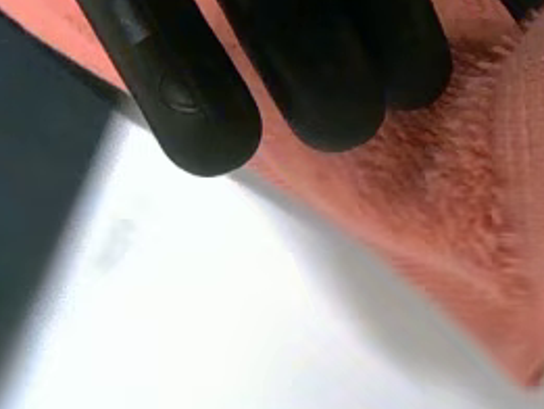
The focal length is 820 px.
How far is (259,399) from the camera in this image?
213 mm

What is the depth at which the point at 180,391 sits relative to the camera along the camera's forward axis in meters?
0.224

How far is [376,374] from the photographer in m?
0.200

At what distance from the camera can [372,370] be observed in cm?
20.1

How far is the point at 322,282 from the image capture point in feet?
0.715

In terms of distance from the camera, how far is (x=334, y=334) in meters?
0.210

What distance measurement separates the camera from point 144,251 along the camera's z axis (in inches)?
9.70
